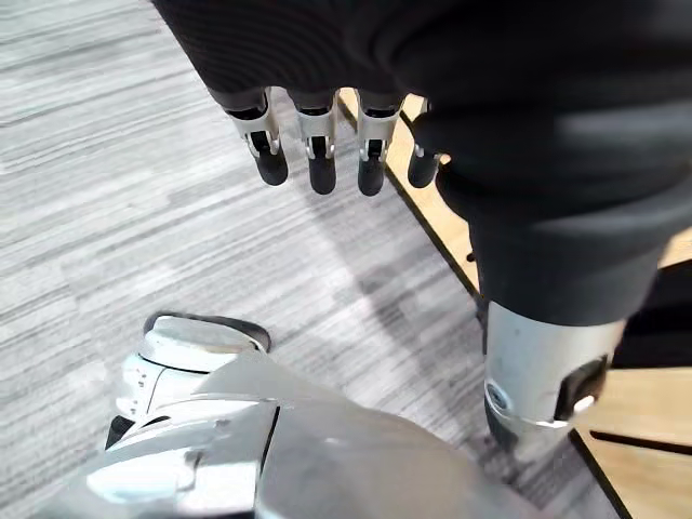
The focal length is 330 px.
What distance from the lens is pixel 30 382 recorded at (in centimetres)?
45.2

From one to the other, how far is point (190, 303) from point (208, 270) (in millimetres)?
58

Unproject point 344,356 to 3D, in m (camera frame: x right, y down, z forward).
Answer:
(-0.019, 0.140, 0.525)

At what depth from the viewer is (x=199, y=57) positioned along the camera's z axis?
7.8cm

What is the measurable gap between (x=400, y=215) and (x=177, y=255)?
39.6cm

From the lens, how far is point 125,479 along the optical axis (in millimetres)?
124

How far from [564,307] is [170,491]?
14.1cm

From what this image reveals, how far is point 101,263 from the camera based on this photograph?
0.52 metres

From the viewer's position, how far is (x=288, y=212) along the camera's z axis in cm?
59.1

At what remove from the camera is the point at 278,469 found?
12.0 centimetres

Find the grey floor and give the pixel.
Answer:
(97, 207)

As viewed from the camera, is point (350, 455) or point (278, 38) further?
point (350, 455)

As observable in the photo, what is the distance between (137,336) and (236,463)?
0.46m

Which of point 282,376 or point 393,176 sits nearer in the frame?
point 282,376

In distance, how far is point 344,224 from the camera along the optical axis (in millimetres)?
601

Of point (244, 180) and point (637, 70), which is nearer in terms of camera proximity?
point (637, 70)

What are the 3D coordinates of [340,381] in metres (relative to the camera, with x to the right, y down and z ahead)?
(-0.026, 0.175, 0.511)

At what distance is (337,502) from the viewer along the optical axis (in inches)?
4.24
